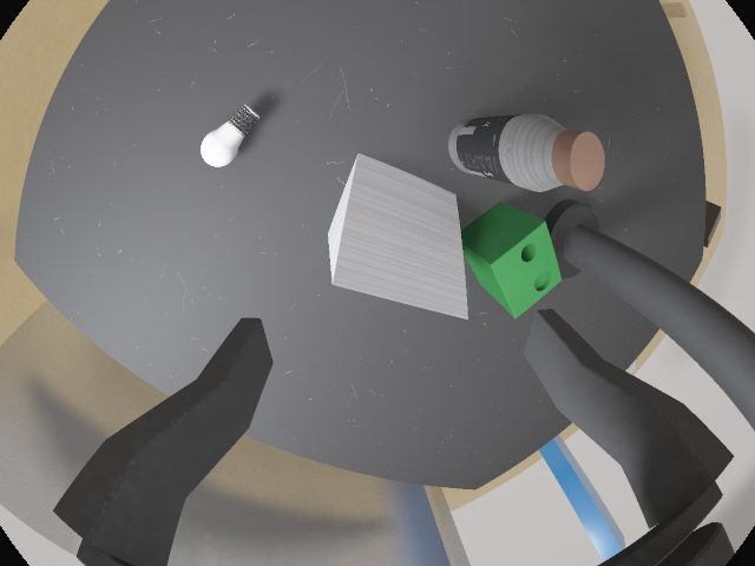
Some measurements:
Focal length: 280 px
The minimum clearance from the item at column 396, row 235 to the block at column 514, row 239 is 15 mm.
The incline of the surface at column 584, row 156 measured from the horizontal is 0 degrees.
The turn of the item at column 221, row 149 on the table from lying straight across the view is 41 degrees.
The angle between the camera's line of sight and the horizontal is 61 degrees.
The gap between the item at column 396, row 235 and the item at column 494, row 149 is 21 mm.
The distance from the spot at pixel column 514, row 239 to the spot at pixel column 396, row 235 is 88 mm.
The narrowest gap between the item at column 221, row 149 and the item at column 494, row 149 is 142 mm.
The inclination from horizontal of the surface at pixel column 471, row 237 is 90 degrees.
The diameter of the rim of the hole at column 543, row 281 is 19 mm.
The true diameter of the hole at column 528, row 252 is 15 mm.
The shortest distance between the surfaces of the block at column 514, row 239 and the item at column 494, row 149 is 33 mm.
